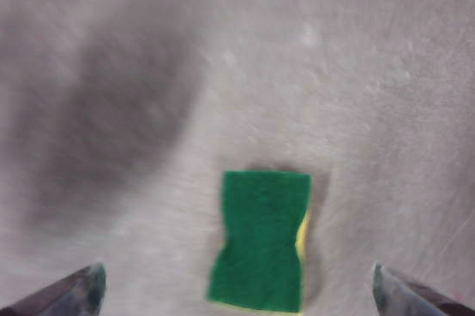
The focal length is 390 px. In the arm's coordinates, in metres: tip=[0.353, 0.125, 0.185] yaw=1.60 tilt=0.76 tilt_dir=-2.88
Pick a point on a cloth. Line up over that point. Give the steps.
Cloth: pixel (260, 241)
Spot straight below the gripper: (280, 308)
Error right in the picture ≈ -0.013 m
Error up in the picture ≈ 0.045 m
Picture right, in the arm's axes = (cos(yaw), sin(yaw)) = (cos(1.60), sin(1.60)) = (-0.029, 1.000)
Picture up, in the arm's axes = (-sin(yaw), cos(yaw)) = (-1.000, -0.029)
Move = error right × picture right + error up × picture up = -0.013 × (-0.029, 1.000) + 0.045 × (-1.000, -0.029) = (-0.045, -0.014) m
Target = tip + move = (0.353, 0.125) + (-0.045, -0.014) = (0.308, 0.111) m
Distance to move = √((-0.045)² + (-0.014)²) = 0.047 m
Already lined up (within 0.02 m)? 0.047 ≥ 0.02, so no
